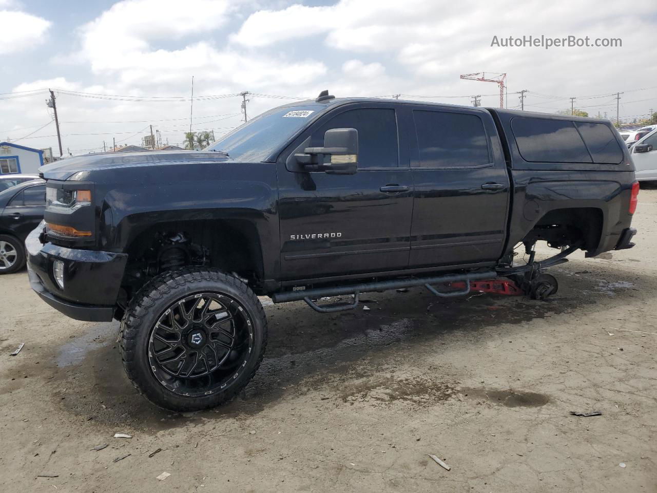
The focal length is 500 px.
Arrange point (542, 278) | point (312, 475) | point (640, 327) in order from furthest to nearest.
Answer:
point (542, 278)
point (640, 327)
point (312, 475)

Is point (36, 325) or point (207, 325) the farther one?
point (36, 325)

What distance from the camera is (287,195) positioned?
11.3 ft

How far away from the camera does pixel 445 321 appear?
485cm

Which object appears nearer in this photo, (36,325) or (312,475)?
(312,475)

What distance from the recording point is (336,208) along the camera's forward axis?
143 inches

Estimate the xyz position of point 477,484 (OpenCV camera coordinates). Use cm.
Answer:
(72, 115, 241)

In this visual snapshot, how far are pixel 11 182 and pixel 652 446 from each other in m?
9.44

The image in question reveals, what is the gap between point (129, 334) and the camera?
2.94m

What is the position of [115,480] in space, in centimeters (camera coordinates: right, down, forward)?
(-106, 116, 249)

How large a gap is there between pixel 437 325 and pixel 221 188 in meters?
2.54

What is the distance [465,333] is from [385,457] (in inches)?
83.0

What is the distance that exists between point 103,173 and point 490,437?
271cm

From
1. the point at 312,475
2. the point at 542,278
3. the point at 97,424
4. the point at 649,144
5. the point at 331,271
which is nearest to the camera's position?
the point at 312,475

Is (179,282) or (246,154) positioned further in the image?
(246,154)

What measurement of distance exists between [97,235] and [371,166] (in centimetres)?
198

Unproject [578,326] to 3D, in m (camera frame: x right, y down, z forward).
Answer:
(2.30, 0.73, 4.60)

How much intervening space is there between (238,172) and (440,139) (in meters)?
1.82

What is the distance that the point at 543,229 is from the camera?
5.32 metres

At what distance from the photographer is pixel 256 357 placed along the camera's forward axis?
3.29m

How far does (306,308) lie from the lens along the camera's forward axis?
17.5 feet

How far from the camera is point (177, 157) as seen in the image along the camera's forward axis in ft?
11.5

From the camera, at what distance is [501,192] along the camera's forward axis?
437 cm
